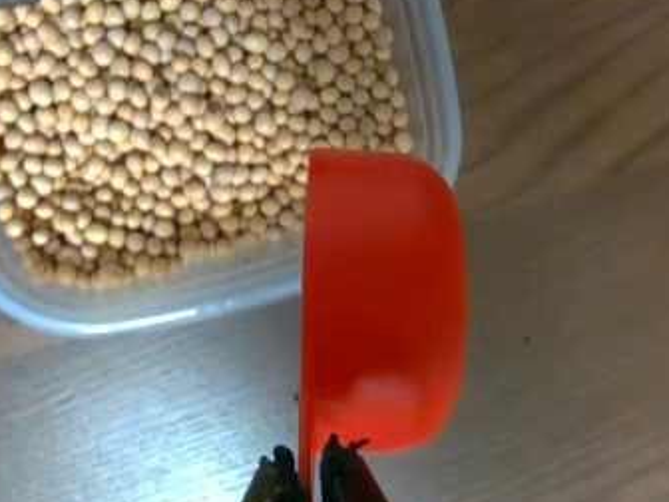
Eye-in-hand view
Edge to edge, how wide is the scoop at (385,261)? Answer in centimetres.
~2.8 centimetres

